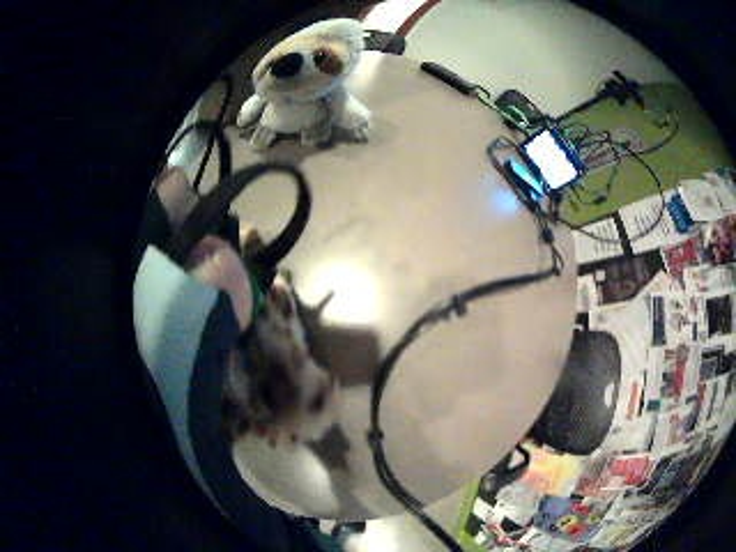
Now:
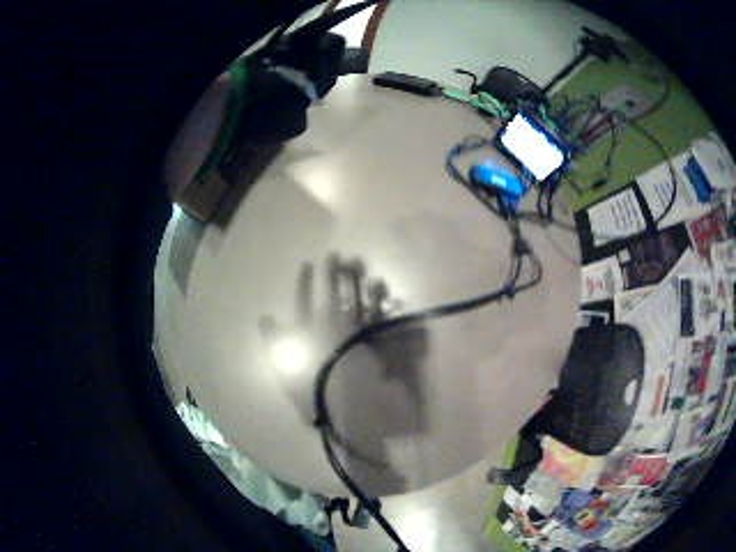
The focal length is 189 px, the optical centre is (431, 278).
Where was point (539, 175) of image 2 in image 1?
[552, 185]
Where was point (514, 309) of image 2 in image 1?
[544, 293]
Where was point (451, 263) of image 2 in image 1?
[501, 234]
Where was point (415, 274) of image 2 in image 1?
[472, 234]
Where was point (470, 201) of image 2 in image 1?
[508, 187]
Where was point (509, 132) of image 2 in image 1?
[534, 142]
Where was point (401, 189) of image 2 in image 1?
[455, 155]
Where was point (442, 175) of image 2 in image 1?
[486, 159]
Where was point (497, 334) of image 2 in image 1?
[536, 316]
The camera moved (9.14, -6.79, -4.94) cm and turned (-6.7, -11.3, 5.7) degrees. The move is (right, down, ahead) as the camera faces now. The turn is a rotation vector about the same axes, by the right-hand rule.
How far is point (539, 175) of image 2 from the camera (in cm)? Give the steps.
Match in image 1: (552, 185)
Lens distortion: too large to triangulate
Depth by eye ≈ 30.3 cm
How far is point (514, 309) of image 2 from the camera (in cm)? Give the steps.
Match in image 1: (544, 293)
Lens distortion: too large to triangulate
Depth by eye ≈ 25.7 cm
